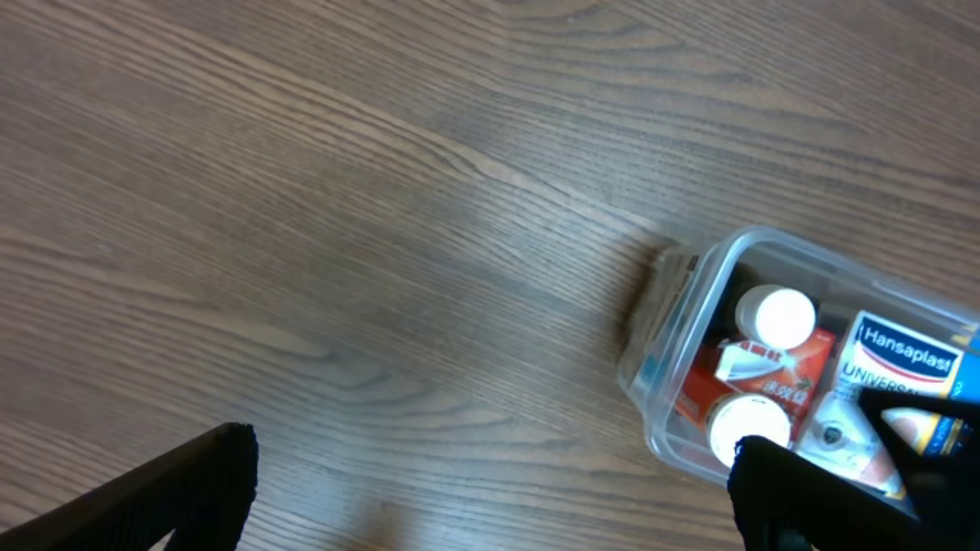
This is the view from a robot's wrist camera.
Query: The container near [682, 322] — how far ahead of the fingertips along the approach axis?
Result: Roughly 15.3 centimeters.
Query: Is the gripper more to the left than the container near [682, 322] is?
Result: Yes.
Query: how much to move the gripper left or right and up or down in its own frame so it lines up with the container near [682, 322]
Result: 10.0 centimeters to the right and 6.3 centimeters down.
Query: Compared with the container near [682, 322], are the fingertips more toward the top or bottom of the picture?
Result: Bottom.
